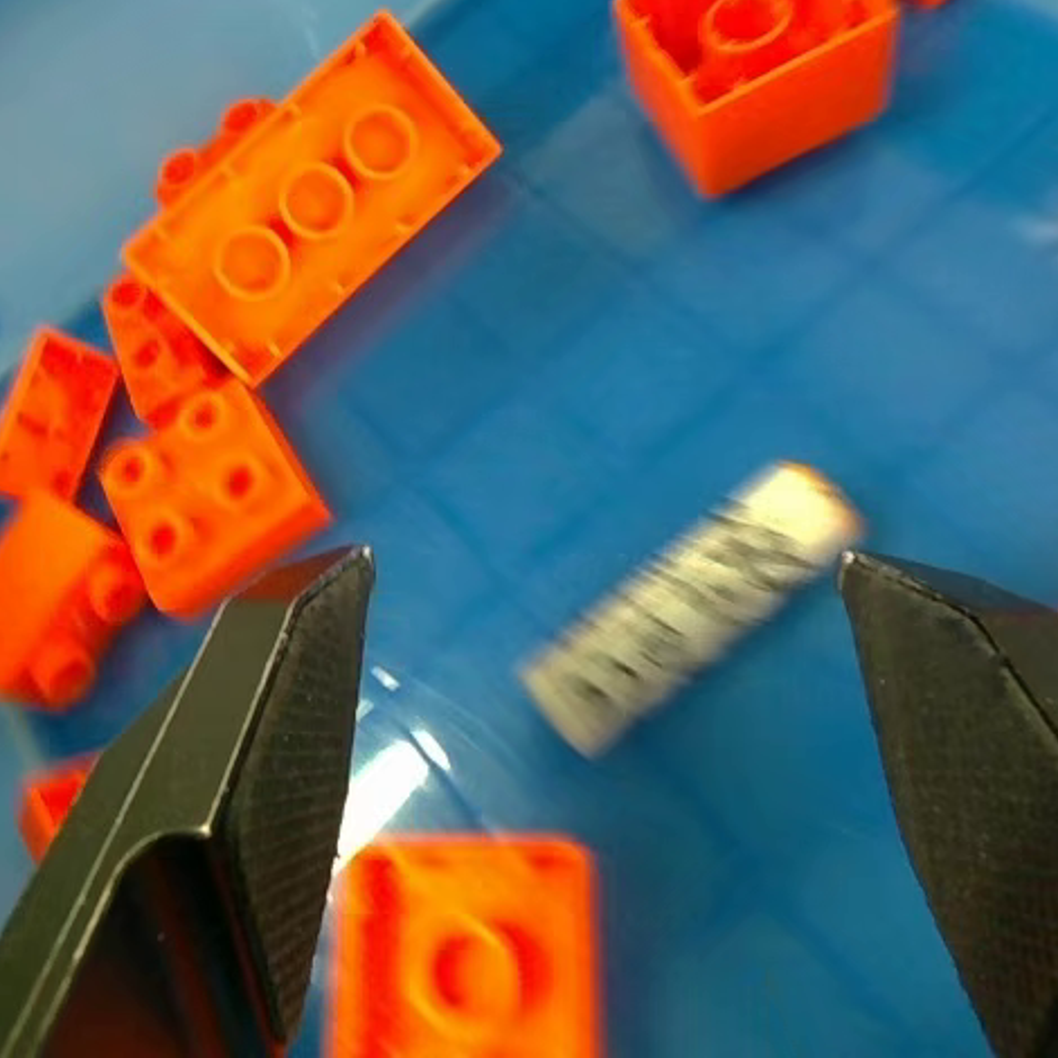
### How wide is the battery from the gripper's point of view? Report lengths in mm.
16 mm

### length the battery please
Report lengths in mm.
53 mm

